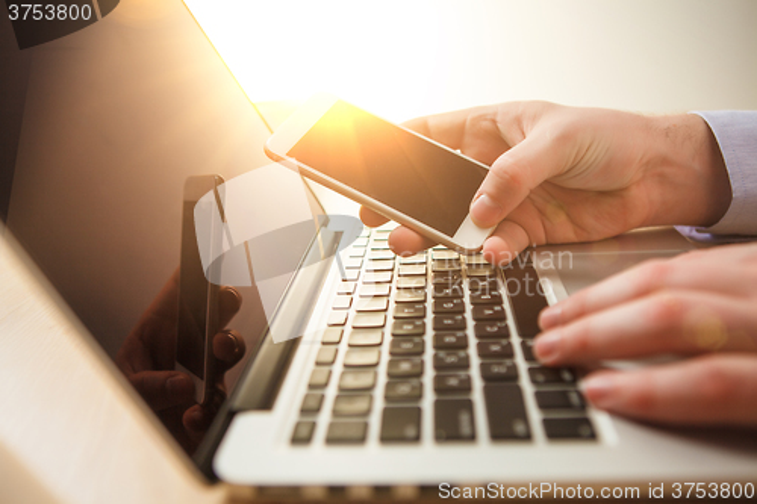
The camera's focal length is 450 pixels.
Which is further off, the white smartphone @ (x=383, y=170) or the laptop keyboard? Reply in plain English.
The white smartphone is deeper.
